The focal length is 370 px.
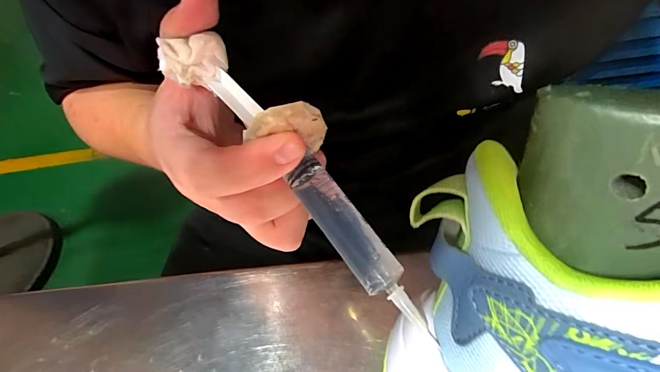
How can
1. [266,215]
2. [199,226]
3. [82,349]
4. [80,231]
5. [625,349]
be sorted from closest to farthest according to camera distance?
[625,349] → [266,215] → [82,349] → [199,226] → [80,231]

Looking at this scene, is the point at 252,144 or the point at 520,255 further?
the point at 252,144

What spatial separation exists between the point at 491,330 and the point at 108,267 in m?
1.47

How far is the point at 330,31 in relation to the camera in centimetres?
23.0

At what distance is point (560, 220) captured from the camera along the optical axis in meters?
0.10

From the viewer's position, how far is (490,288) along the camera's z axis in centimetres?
11.2

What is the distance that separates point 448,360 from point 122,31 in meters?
0.26

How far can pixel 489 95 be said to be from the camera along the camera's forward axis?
23.1cm

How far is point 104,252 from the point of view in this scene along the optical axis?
4.359 feet

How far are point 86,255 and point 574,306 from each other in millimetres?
1482

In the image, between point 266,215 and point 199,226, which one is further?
point 199,226

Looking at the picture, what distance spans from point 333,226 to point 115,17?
193 millimetres

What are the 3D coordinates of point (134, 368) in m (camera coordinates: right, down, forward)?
(-0.104, 0.098, 0.196)

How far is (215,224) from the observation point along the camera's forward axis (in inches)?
17.00

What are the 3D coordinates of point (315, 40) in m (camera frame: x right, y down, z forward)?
(-0.009, -0.092, 0.233)

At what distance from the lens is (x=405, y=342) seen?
0.466 ft

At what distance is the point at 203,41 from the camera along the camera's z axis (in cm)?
16.0

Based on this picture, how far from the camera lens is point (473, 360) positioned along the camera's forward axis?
12.0cm

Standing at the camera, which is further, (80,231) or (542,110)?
(80,231)

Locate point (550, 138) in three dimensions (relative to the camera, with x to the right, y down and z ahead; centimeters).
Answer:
(5.9, -1.3, 9.8)

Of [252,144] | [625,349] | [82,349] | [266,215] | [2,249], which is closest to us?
[625,349]

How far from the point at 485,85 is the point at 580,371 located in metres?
0.18

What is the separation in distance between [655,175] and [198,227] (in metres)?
0.43
